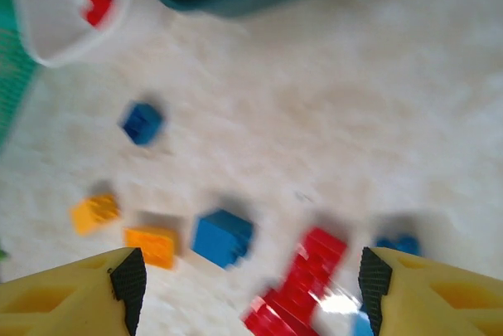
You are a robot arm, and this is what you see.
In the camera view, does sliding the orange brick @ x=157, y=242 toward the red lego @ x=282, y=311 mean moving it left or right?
right
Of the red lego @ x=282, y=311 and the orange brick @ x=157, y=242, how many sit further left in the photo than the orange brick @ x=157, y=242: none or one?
none
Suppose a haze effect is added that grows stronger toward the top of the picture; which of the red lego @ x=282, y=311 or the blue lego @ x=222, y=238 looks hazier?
the blue lego
